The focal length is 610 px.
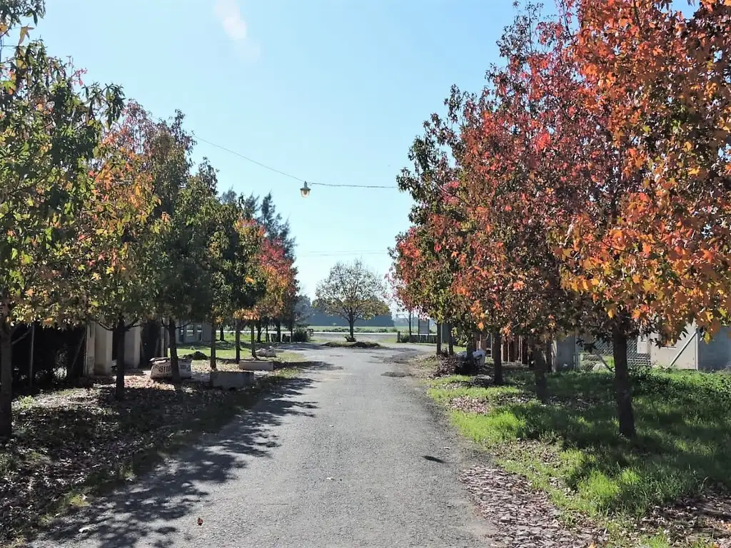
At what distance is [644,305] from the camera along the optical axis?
200 inches

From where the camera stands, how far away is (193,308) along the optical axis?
14969mm

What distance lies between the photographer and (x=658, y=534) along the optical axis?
505 cm

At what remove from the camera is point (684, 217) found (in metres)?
4.14

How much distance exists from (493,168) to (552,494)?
4737 millimetres

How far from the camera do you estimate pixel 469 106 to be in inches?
517

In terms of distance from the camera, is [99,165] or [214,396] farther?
[214,396]

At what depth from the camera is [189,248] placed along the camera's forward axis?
1481 cm

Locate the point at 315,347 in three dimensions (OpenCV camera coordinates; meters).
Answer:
(-3.55, 5.16, 42.97)

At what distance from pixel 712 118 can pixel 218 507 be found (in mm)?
5285

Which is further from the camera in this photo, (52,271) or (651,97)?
(52,271)

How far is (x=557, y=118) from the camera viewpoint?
27.3 feet

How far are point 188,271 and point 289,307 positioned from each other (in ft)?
103

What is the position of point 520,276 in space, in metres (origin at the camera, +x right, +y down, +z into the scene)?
(2.06, 0.03, 8.07)

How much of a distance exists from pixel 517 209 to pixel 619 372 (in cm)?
268

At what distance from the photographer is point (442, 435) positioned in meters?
9.91

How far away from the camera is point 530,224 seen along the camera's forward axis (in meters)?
8.09

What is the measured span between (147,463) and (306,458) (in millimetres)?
2020

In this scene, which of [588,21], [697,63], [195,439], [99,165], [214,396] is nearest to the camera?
[697,63]

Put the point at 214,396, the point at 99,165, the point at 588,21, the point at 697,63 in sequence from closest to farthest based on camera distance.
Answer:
the point at 697,63 < the point at 588,21 < the point at 99,165 < the point at 214,396

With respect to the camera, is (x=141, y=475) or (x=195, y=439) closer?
(x=141, y=475)

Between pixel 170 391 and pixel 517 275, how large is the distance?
394 inches

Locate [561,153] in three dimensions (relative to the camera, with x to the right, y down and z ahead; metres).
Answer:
(2.52, -1.56, 7.84)
